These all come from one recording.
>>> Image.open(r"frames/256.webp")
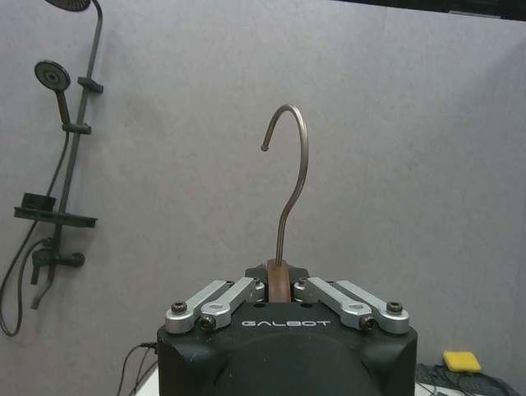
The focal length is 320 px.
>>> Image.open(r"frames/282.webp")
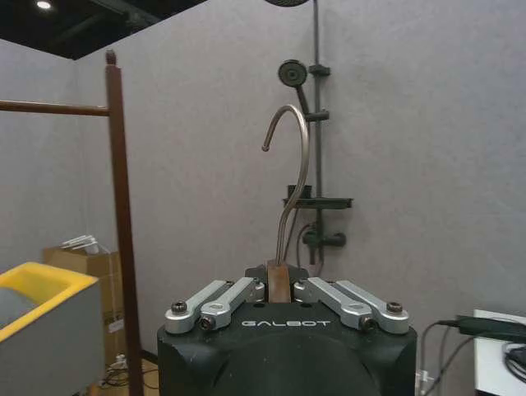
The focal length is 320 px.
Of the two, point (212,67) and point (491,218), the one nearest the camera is point (491,218).
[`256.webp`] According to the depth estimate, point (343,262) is 1.3 meters from the camera.
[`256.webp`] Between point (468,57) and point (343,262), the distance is 1.0 meters.
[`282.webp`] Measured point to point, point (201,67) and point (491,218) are 1.5 meters apart.
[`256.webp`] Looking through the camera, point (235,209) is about 1.3 meters away.
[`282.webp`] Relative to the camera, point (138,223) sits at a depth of 2.2 meters.
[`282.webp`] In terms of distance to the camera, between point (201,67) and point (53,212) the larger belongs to point (53,212).
